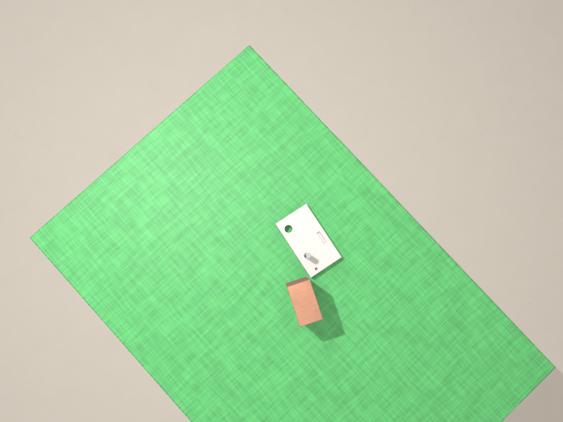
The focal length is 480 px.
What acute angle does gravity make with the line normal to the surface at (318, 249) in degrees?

0°.

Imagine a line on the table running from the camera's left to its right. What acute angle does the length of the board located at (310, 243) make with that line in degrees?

57°.

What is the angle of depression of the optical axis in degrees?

84°.

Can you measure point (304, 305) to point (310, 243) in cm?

12.7 cm.

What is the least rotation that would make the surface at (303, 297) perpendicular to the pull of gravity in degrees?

0°.

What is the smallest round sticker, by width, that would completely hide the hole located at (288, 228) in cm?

1.3 cm.

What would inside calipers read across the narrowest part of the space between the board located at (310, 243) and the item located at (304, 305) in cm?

0.5 cm.

